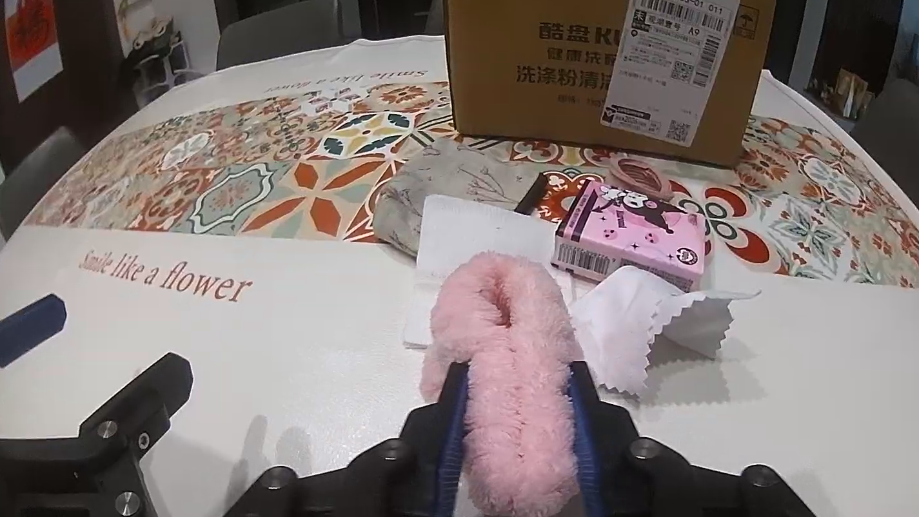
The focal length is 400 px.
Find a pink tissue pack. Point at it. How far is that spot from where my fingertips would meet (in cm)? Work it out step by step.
Where the fingertips would meet: at (520, 379), depth: about 12.9 cm
Pink tissue pack: at (612, 229), depth: about 18.2 cm
Forward = object depth - fingertip depth = 18.2 - 12.9 = 5.3 cm
Right of the fingertips: about 4.4 cm
Down from the fingertips: about -5.6 cm
Total distance = sqrt(forward^2 + right^2 + down^2) = sqrt(5.3^2 + 4.4^2 + (-5.6)^2) = 8.9 cm
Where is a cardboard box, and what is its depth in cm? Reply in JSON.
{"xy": [534, 22], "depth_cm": 23.0}
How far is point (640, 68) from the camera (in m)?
0.24
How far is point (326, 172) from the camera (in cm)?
27.6
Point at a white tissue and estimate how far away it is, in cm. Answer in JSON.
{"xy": [634, 304], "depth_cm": 15.2}
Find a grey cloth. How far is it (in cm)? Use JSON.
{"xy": [447, 167], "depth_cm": 24.1}
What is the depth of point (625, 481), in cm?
7.1
